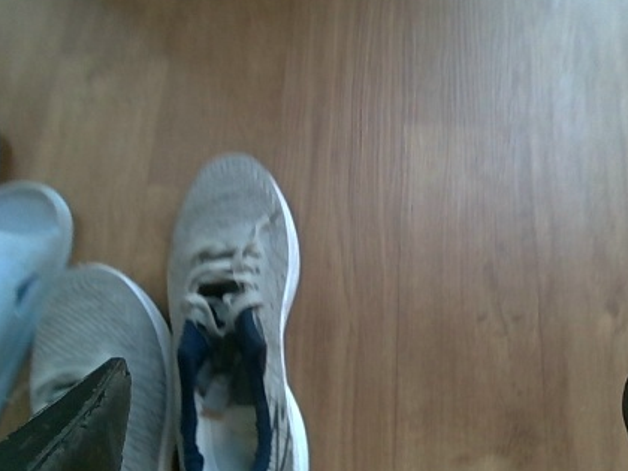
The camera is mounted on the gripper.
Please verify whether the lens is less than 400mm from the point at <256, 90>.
nope
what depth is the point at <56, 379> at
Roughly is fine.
388mm
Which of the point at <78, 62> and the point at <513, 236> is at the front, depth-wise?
the point at <513, 236>
